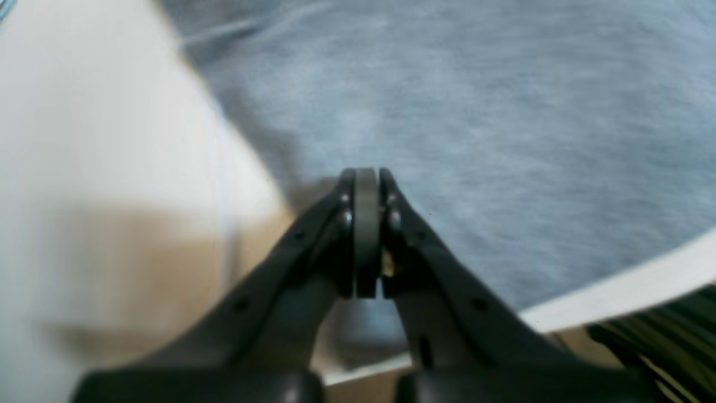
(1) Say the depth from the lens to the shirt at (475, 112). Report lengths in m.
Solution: About 0.138 m
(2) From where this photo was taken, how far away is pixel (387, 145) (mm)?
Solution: About 142 mm
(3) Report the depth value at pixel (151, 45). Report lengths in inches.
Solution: About 5.6 in
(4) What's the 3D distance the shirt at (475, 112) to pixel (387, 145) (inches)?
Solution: About 1.7 in
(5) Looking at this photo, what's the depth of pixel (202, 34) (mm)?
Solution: About 139 mm
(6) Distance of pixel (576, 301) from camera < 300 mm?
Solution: Yes
